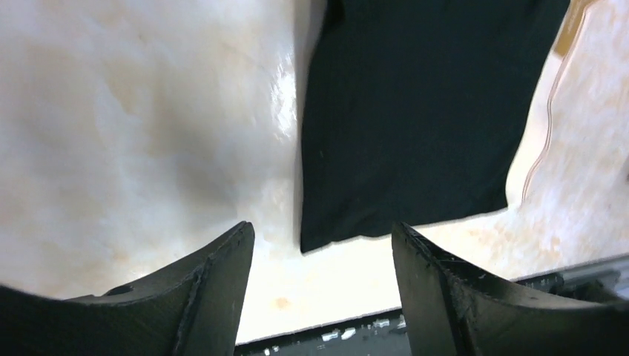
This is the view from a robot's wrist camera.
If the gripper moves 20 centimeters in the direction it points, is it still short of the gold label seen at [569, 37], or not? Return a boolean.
False
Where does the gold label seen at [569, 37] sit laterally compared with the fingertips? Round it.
7 inches right to line up with the gold label seen at [569, 37].
